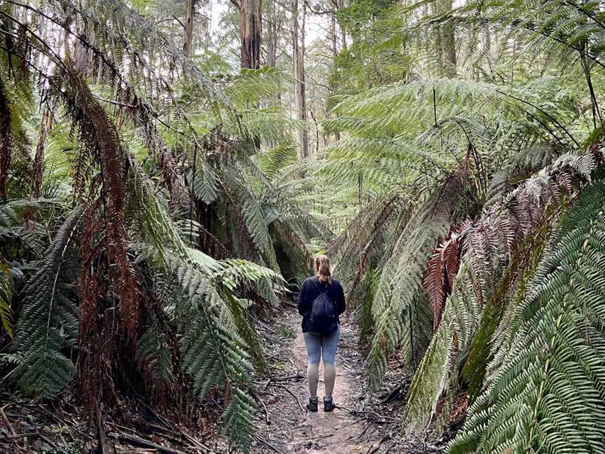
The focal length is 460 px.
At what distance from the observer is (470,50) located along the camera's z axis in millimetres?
2053

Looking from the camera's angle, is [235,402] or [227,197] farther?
[227,197]

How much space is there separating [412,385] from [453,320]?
0.76 ft

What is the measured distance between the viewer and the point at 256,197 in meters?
5.36

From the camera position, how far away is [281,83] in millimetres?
4004

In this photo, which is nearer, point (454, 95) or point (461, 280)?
point (461, 280)

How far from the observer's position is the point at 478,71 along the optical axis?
3.38 meters

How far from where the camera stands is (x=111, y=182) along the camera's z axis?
3.80 feet

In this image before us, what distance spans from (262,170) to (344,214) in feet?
6.48

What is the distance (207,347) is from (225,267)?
0.98 metres

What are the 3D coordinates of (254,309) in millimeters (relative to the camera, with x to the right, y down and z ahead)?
(-503, 863, 4848)

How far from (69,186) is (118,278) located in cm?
189

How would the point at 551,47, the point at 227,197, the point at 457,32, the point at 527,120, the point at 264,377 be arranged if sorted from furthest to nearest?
the point at 227,197 → the point at 264,377 → the point at 527,120 → the point at 457,32 → the point at 551,47

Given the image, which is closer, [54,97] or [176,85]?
[54,97]

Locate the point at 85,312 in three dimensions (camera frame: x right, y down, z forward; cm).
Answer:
(-70, 28, 148)

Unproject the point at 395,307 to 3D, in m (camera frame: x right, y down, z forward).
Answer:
(0.47, 0.41, 2.35)

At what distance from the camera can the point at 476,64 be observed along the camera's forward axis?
267cm

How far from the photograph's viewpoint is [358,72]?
6.44m

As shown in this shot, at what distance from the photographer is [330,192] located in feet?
25.0

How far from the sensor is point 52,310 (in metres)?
1.91

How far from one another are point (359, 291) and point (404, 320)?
1.03m

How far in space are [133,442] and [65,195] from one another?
1.43 metres

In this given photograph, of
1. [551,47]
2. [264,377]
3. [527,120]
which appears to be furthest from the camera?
[264,377]
